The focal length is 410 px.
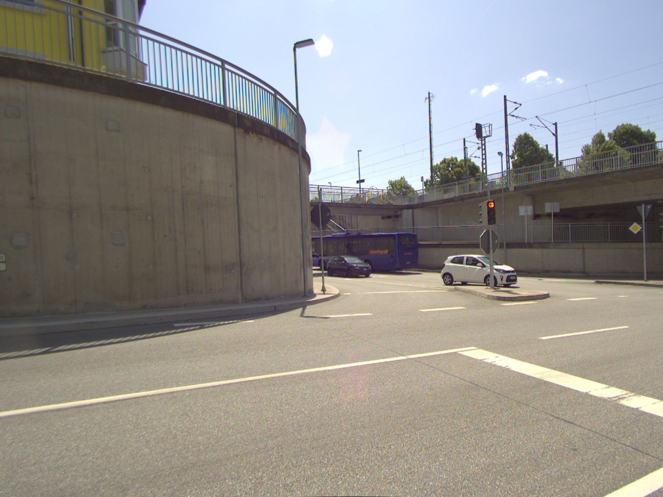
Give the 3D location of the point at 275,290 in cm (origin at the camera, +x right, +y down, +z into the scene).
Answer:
(-170, 123, 1264)

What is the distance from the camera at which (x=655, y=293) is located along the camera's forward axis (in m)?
13.9

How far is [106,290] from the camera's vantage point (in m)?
8.63

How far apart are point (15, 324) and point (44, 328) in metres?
0.39

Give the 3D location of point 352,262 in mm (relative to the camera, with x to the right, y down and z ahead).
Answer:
(1416, 942, 27687)

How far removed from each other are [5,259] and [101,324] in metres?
2.16

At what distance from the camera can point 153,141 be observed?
9347 millimetres

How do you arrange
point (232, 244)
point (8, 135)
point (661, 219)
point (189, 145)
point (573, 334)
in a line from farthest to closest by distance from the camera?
point (661, 219) > point (232, 244) > point (189, 145) > point (8, 135) > point (573, 334)

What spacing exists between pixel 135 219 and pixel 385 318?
5.73 m

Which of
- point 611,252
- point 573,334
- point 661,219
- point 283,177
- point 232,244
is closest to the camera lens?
point 573,334

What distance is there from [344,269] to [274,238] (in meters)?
15.4

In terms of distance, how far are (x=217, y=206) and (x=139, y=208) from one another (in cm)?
195

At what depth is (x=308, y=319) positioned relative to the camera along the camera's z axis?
8.48 meters

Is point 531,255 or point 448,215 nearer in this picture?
point 531,255

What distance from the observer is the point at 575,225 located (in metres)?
32.3

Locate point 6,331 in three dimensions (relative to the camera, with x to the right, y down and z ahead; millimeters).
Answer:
(-5164, 1275, 6811)

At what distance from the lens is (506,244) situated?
94.4 feet

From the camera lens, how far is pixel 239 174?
1124 cm

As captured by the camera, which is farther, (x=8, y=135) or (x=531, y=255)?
(x=531, y=255)

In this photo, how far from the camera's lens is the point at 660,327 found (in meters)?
7.80

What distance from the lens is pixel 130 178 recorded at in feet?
29.4

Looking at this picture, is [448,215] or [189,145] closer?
[189,145]

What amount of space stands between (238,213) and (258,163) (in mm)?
1722
